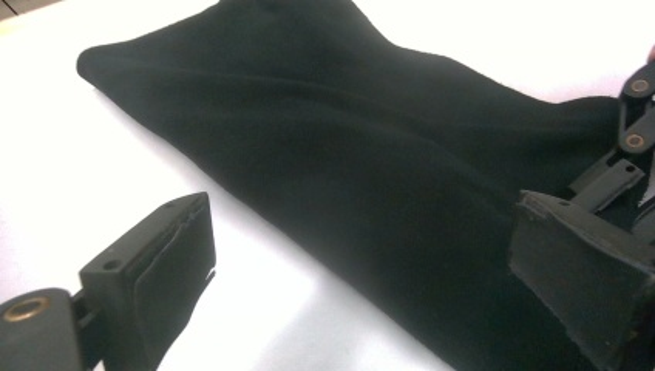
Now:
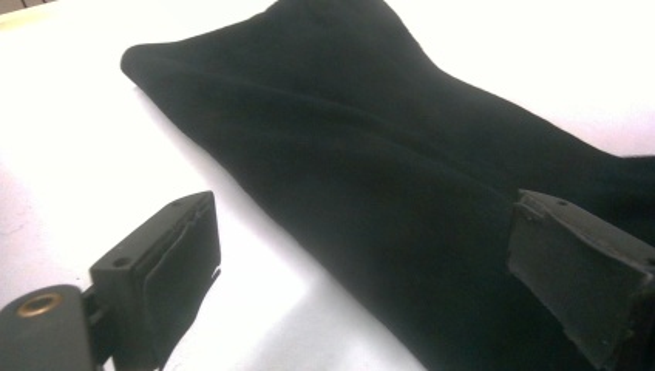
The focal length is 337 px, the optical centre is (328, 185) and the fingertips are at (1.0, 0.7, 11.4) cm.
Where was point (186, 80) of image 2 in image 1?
[144, 77]
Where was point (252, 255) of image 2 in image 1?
[248, 256]
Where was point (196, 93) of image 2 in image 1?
[157, 88]
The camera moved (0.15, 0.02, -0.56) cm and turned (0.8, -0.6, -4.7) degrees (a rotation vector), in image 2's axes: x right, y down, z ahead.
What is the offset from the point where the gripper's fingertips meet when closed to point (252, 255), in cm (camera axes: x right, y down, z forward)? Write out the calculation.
Same point in image 1: (248, 256)
Lens distortion: small
Corrected for the turn = (248, 256) rotated by (-0.8, 0.6, 4.7) degrees = (246, 254)
Disparity in x = 246 - 252 = -6 px, too small to triangulate
Depth by eye: about 16.3 cm
Right of the camera = (x - centre x) * depth / focal length = (252 - 328) * 16.3 / 337 = -3.7 cm
Down from the camera = (y - centre y) * depth / focal length = (255 - 185) * 16.3 / 337 = 3.4 cm
From the fingertips = (right, down, depth) - fingertips = (-3.7, 3.4, 16.3) - (1.0, 0.7, 11.4) = (-4.7, 2.7, 4.9) cm
Between the fingers? no
